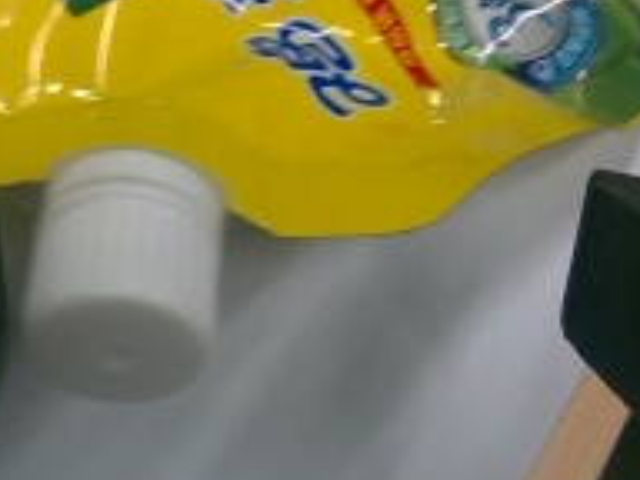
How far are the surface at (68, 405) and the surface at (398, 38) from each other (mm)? 84
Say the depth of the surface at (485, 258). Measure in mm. 141
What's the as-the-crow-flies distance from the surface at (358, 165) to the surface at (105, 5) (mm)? 46
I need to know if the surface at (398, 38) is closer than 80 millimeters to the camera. Nope.
